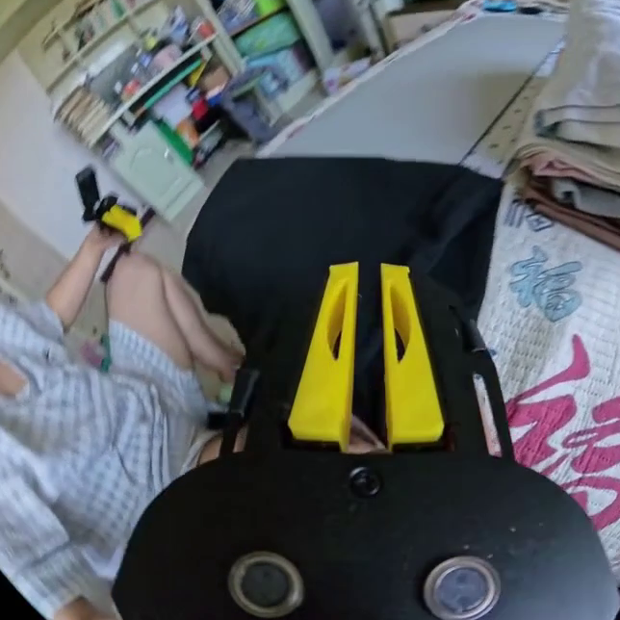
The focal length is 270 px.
Which is the closer of the two, the surface at (573, 477) or the surface at (421, 126)?

the surface at (573, 477)

i need the depth for the surface at (357, 90)

~95.3 cm

I'm trying to figure out if the surface at (159, 137) or the surface at (442, 239) is closer to the camera. Which?

the surface at (442, 239)

In this picture, how far from the camera is the surface at (522, 112)?

~47.1 cm

Looking at this photo, what's the depth of the surface at (271, 118)?

~305.9 cm

